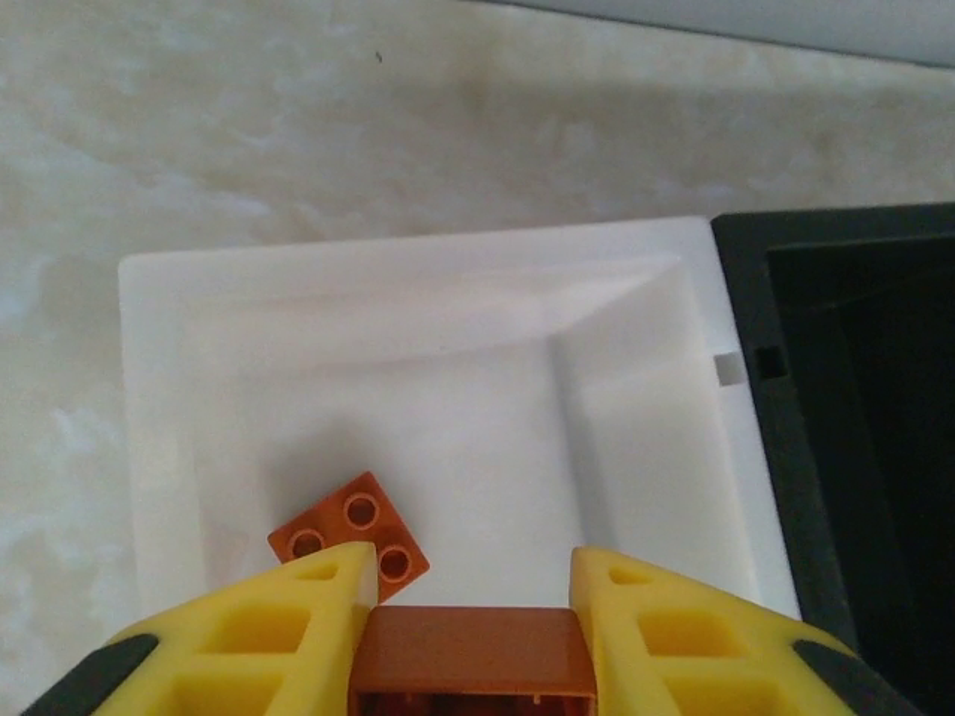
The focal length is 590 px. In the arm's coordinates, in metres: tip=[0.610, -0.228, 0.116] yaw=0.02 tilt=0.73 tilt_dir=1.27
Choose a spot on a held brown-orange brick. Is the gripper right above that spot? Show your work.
Held brown-orange brick: at (469, 658)
Going straight down, the gripper lands at: (472, 577)
Offset right in the picture ~ -0.005 m
Offset up in the picture ~ -0.008 m
Picture right, in the arm's axes = (cos(yaw), sin(yaw)) = (cos(0.02), sin(0.02)) = (1.000, 0.020)
Picture up, in the arm's axes = (-sin(yaw), cos(yaw)) = (-0.020, 1.000)
Move = offset right * picture right + offset up * picture up = -0.005 * (1.000, 0.020) + (-0.008) * (-0.020, 1.000) = (-0.005, -0.008) m
Target = tip + move = (0.610, -0.228) + (-0.005, -0.008) = (0.605, -0.236) m
Length of the move = sqrt((-0.005)**2 + (-0.008)**2) = 0.009 m
Lined up (within 0.02 m)? 0.009 < 0.02, so yes
